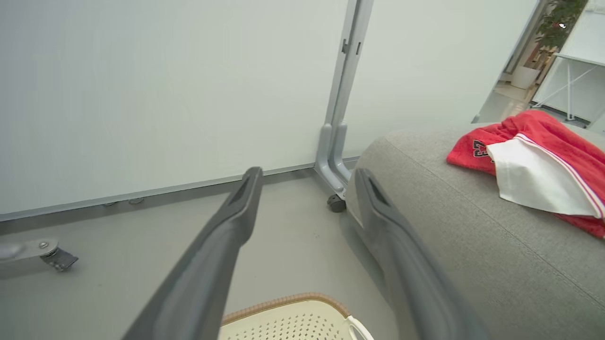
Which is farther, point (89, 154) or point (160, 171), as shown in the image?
point (160, 171)

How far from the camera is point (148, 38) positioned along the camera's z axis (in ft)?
1.494

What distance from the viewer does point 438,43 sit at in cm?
81.1

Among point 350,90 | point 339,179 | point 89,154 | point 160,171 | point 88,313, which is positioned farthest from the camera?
point 339,179

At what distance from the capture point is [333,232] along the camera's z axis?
69.7 centimetres

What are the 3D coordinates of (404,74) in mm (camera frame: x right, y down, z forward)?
(366, -320, 823)

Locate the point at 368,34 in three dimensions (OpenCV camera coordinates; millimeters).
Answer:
(197, -385, 680)

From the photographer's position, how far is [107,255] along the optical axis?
1.750 ft

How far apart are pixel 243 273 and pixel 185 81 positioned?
0.474m

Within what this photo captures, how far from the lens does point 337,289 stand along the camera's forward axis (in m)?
0.550

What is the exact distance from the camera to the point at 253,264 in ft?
1.885

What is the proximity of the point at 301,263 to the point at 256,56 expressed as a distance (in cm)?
53.8

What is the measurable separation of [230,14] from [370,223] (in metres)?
0.570

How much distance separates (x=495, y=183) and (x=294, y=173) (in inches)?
25.30

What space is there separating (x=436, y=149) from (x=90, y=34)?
0.710m

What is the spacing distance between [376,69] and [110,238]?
35.90 inches

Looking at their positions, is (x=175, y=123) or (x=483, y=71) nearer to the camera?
(x=175, y=123)

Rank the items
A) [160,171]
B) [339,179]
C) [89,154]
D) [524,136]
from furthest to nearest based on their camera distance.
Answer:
[339,179] > [160,171] > [89,154] > [524,136]

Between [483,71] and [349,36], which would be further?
[483,71]

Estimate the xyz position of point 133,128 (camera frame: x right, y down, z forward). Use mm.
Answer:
(-393, -82, 531)

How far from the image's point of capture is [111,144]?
527 millimetres

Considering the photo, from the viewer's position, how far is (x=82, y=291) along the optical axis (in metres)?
0.460

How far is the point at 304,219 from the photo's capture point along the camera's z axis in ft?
2.384
